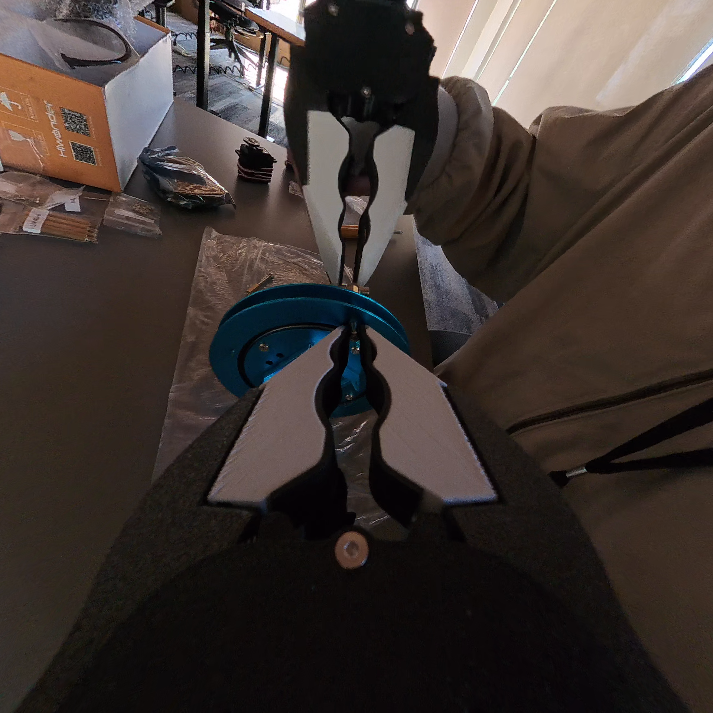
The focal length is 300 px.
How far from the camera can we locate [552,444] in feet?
0.840

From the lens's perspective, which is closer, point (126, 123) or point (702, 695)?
point (702, 695)

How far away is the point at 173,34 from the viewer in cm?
313.1

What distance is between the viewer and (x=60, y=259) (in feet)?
0.767

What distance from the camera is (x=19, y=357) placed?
18.2 cm

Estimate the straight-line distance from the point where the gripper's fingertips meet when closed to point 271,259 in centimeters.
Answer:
22.8

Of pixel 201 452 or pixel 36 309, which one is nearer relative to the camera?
pixel 201 452

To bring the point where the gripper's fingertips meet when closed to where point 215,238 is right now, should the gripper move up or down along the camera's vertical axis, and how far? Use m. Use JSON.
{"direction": "up", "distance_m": 0.111}

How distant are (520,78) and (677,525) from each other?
4.456 metres

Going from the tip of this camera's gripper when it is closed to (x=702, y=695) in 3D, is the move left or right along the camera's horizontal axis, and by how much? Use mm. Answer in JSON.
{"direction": "right", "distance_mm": 166}

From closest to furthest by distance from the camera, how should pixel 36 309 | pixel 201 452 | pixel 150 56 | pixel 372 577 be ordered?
pixel 372 577 → pixel 201 452 → pixel 36 309 → pixel 150 56

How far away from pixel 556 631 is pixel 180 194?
15.87 inches

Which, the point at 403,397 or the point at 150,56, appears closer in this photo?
the point at 403,397

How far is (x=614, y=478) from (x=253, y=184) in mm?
515

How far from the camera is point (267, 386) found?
9.5 cm

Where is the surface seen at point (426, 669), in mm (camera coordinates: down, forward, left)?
(41, 40, -9)

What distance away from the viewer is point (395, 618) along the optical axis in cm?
4.4

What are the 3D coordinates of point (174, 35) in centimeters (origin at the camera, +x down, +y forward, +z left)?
(-336.7, 313.7, 190.6)

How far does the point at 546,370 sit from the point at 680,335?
9.1 cm

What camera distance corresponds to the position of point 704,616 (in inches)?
6.10

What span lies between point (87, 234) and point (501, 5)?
5.520 metres

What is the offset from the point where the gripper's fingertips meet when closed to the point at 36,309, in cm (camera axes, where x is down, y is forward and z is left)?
(-1.8, 5.2, 21.8)

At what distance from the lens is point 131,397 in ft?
0.635

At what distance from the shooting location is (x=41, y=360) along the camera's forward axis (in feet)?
0.611

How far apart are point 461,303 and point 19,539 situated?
2148 mm

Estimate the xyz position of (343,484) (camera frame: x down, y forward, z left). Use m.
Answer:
(0.090, 0.210, 0.009)

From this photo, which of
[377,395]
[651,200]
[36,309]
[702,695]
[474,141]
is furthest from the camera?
[474,141]
